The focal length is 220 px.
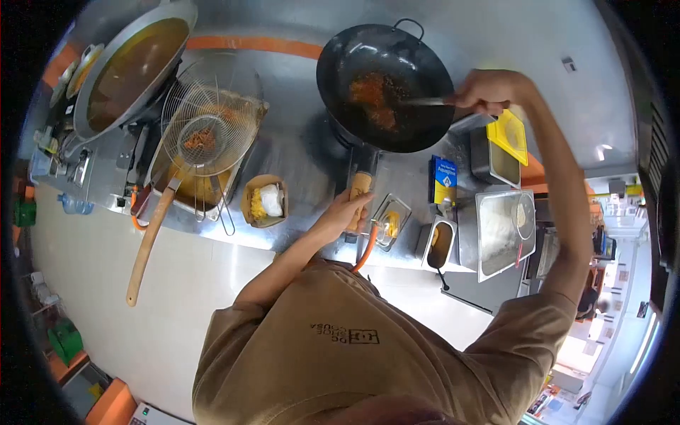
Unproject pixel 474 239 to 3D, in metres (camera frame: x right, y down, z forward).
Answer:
(0.486, 0.094, 0.709)

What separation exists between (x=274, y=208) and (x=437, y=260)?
22.27 inches

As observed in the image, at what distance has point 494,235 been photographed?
0.844 metres

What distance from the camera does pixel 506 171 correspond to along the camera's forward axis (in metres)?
0.852

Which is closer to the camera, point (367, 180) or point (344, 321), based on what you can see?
point (344, 321)

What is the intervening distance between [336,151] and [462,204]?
523mm

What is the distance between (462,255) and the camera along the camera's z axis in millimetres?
767

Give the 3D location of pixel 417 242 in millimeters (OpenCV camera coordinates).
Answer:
(261, 98, 743)

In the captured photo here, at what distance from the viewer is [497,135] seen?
2.291 ft

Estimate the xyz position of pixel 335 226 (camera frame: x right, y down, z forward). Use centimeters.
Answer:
(-1.9, 2.2, 42.6)

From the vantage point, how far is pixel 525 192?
82.0 cm

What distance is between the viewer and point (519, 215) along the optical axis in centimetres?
81.1

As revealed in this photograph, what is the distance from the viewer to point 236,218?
1.977 feet

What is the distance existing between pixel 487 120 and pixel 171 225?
118.7 cm

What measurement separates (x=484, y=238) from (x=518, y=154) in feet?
1.413

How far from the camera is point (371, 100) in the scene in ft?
1.861

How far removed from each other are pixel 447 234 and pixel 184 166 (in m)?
0.831

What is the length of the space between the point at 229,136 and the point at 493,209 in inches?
42.76

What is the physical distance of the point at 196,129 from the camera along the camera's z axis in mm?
455
